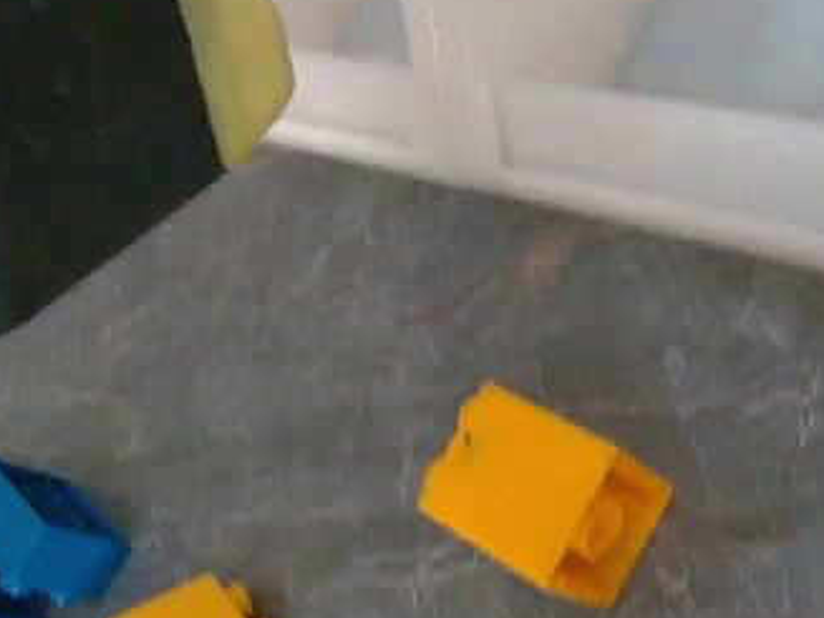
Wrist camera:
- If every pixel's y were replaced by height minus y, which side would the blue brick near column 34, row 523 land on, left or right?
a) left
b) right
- a
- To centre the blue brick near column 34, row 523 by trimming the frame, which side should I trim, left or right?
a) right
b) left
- a
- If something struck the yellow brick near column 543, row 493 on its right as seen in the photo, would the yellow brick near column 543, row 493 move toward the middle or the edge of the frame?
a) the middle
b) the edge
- a
